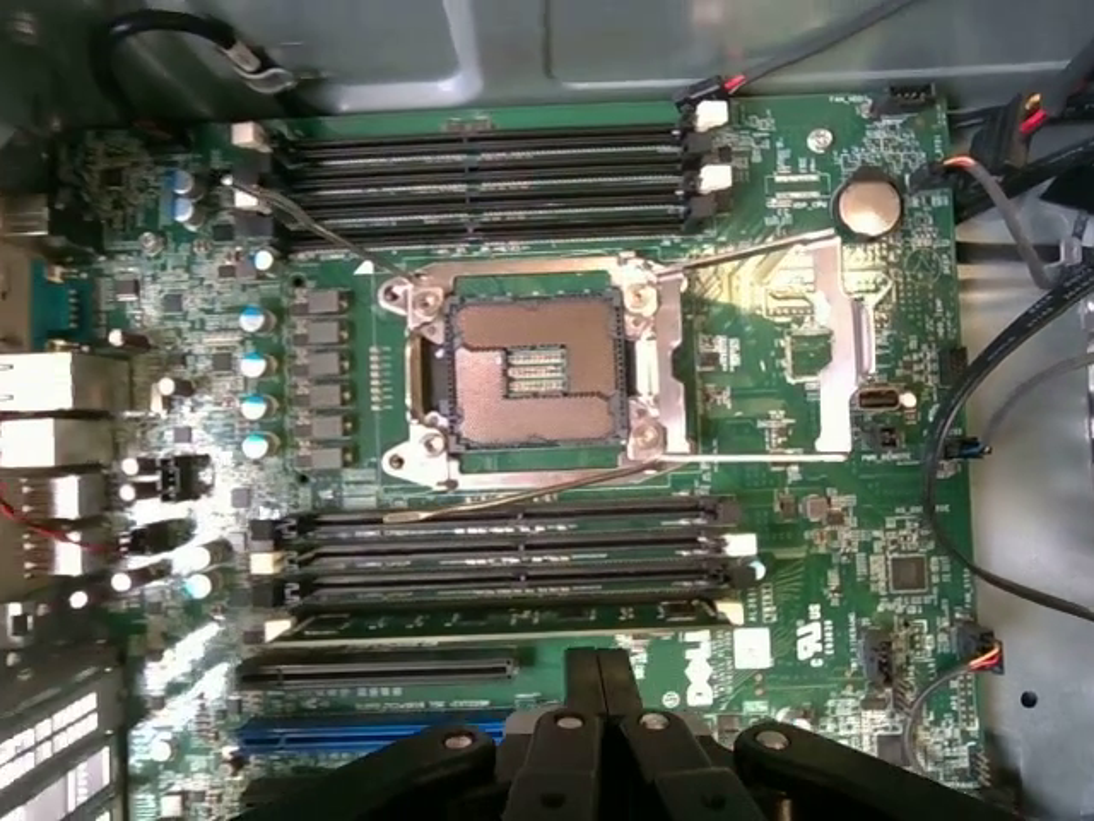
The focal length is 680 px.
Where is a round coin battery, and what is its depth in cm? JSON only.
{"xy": [865, 207], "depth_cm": 22.2}
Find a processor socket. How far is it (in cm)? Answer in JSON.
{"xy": [522, 366], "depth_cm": 22.5}
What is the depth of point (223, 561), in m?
0.23
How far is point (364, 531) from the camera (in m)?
0.22
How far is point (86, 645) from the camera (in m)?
0.22
